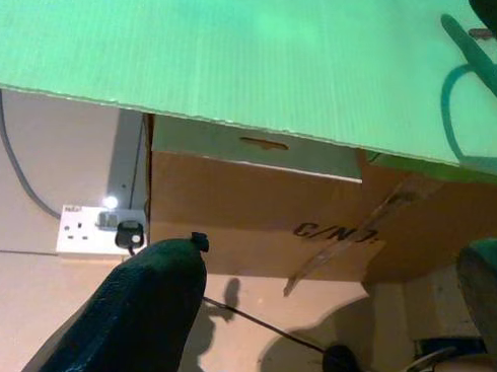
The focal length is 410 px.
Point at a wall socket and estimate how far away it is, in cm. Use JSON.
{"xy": [88, 228], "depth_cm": 66.4}
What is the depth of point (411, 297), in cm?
84.5
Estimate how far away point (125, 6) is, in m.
0.17
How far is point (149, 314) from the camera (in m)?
0.07
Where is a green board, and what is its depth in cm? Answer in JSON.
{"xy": [354, 59], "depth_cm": 21.5}
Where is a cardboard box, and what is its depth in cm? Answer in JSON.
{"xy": [269, 218], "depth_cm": 45.0}
